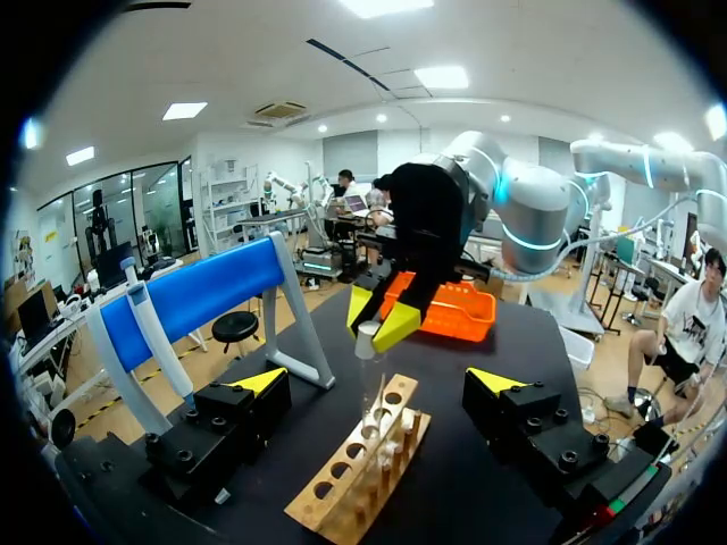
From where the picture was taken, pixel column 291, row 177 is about 5265 millimeters away.
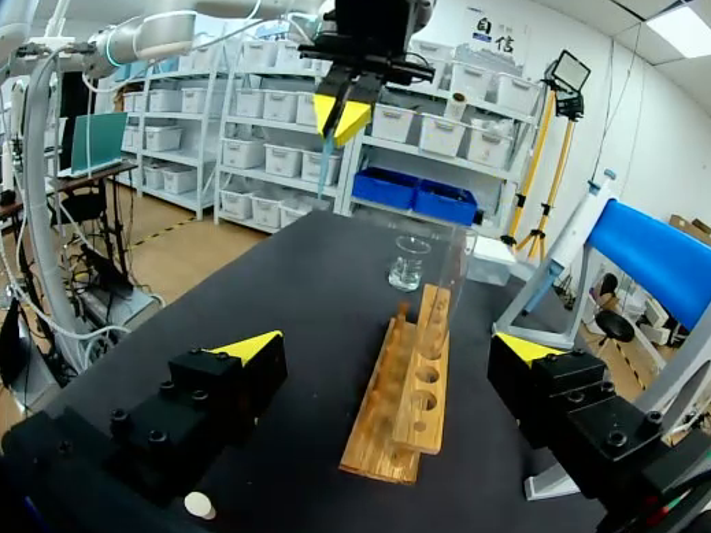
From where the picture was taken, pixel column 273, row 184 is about 2484 millimeters away.
